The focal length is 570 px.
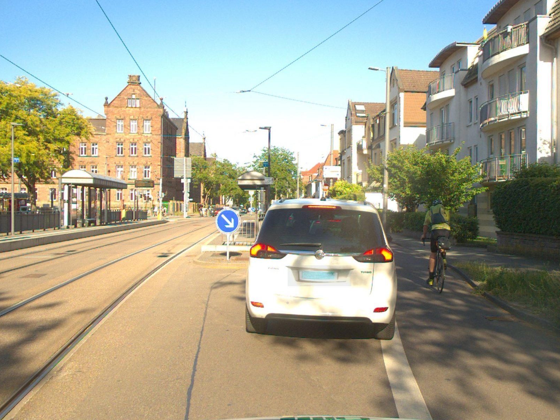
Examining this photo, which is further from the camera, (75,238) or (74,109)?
(74,109)

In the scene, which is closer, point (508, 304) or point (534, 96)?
point (508, 304)

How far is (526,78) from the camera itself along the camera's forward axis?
25.6 meters

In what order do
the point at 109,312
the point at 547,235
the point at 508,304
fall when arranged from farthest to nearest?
1. the point at 547,235
2. the point at 508,304
3. the point at 109,312

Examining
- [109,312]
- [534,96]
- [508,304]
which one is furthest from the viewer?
[534,96]

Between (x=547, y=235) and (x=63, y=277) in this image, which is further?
(x=547, y=235)

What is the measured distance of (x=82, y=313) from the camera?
27.2ft

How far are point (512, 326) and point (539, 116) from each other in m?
19.6

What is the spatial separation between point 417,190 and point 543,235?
565 inches

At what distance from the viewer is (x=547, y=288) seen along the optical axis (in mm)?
8623

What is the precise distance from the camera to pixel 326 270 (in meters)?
6.25

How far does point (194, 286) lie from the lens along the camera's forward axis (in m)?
11.1

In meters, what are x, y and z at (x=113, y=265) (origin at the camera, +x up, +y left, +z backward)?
(-1.39, 4.36, -14.93)

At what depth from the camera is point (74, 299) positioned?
31.4ft

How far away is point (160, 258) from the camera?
16853mm

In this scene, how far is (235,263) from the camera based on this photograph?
1471cm

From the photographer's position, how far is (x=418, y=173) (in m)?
29.9

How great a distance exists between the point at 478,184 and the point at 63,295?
2616 cm

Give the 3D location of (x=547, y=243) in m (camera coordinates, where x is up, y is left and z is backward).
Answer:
(-0.91, -7.63, -15.92)

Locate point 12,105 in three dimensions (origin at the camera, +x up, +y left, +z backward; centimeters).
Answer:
(905, 2434, -5212)

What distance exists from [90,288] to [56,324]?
322 centimetres

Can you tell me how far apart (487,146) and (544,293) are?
22.4 m

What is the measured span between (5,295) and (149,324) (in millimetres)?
3966
